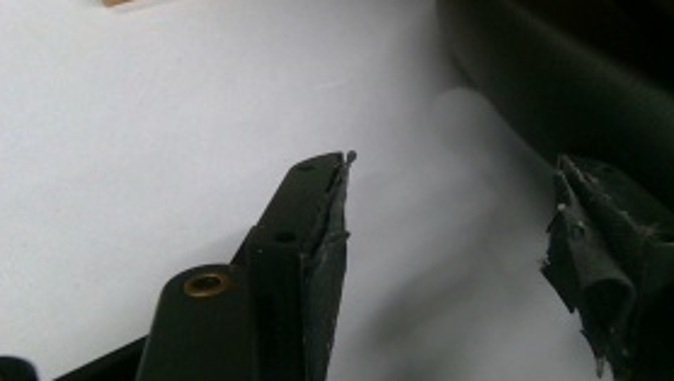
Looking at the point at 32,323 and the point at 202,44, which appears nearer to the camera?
the point at 32,323

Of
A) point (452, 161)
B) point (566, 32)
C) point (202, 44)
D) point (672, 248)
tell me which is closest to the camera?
point (672, 248)

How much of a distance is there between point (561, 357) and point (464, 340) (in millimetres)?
23

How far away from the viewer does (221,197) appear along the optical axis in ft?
0.464

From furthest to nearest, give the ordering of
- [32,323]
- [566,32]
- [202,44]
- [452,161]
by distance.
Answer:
[202,44] > [452,161] > [32,323] > [566,32]

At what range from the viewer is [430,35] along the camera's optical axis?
172mm

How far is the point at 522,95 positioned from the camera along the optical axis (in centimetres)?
10.2

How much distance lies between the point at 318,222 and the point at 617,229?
0.149 ft

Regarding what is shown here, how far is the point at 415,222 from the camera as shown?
0.452 ft

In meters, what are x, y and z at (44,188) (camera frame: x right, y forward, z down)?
(-0.073, 0.143, -0.001)

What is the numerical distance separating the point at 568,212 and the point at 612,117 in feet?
0.060

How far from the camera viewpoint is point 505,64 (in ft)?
0.338

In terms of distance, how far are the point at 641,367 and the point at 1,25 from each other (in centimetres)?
19.1

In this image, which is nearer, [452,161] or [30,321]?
[30,321]

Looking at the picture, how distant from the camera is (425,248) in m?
0.134

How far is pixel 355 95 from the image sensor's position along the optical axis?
15.8 cm

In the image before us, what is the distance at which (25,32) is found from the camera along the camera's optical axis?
0.170 metres

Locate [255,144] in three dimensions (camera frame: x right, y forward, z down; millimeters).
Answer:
(-22, 149, -13)

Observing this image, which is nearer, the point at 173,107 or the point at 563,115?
the point at 563,115

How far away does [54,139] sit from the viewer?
0.150m

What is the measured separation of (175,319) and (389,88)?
111 mm

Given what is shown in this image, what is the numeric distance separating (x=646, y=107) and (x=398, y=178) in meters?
0.072

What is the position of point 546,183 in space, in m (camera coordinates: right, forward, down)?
(0.060, 0.144, -0.002)
